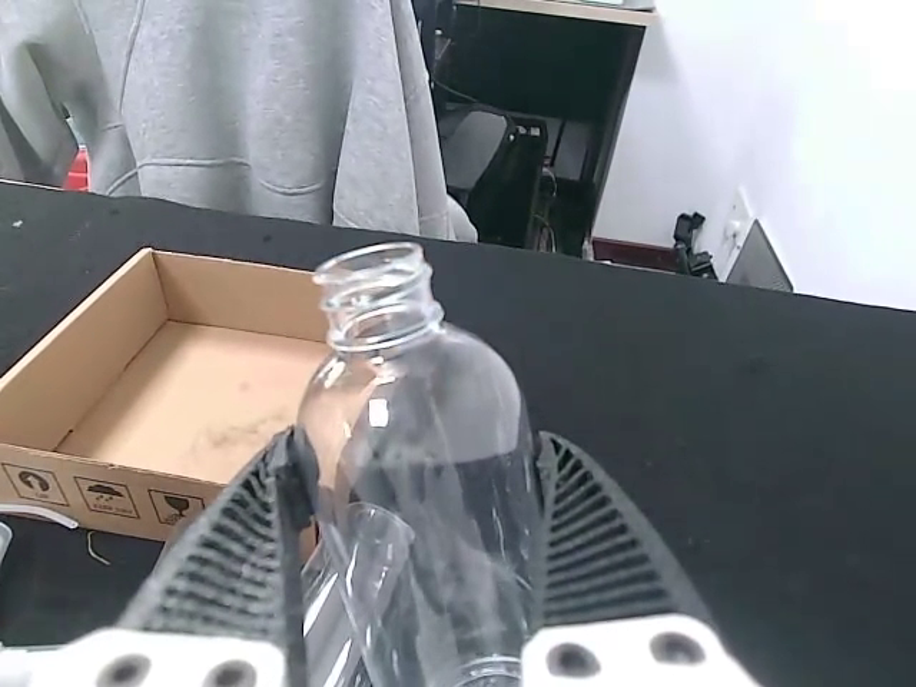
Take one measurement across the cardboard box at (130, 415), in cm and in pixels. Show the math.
Physical span ≈ 17.4 cm
Edge pixels: (37, 505), (285, 269)
Span in the image = √((285 − 37)² + (505 − 269)²) = 342 px
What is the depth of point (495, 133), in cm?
102.3
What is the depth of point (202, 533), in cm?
10.1
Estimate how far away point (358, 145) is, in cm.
63.0
